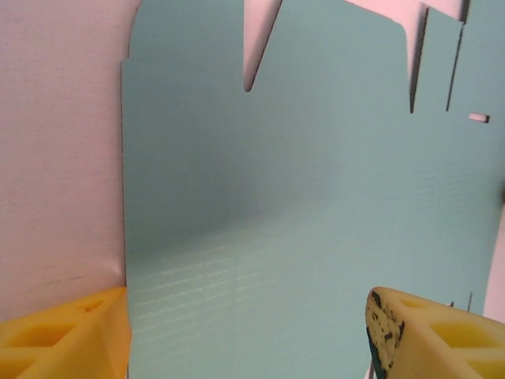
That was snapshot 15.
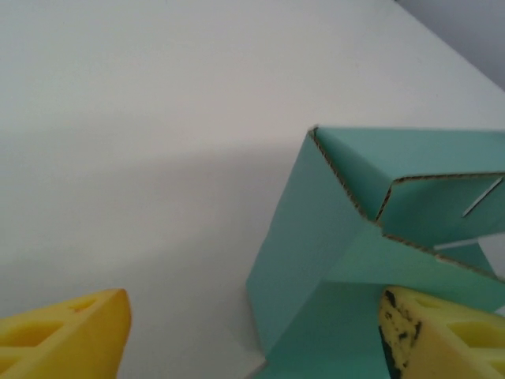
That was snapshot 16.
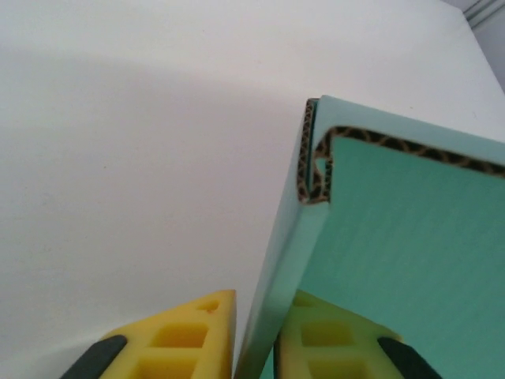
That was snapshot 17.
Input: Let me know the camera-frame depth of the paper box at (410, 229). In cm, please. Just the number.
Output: 11.7
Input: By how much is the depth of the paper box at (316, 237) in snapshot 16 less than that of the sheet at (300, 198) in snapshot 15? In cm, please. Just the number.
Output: 3.1
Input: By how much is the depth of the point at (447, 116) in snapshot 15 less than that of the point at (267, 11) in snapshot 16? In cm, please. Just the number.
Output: 20.9
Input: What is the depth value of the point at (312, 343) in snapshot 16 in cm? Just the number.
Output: 12.1
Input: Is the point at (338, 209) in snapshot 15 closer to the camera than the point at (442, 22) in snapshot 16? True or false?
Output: True
